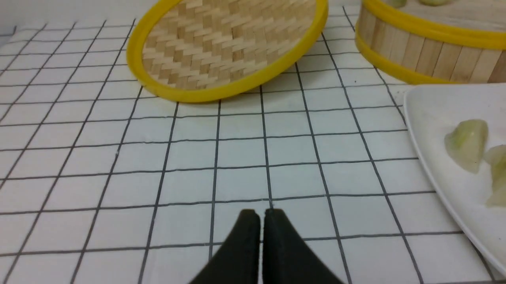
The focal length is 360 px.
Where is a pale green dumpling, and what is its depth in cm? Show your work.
Pixel: (466, 139)
Endpoints: (459, 165), (470, 119)
Size in the image = √((470 − 459)² + (165 − 119)²) = 47 px
Real size ≈ 4.2 cm
Distance = focal length × real size / size in the image = 360 × 4.2 / 47 = 32.2 cm
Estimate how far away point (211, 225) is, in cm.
27.5
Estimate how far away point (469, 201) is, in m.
0.283
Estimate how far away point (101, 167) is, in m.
0.321
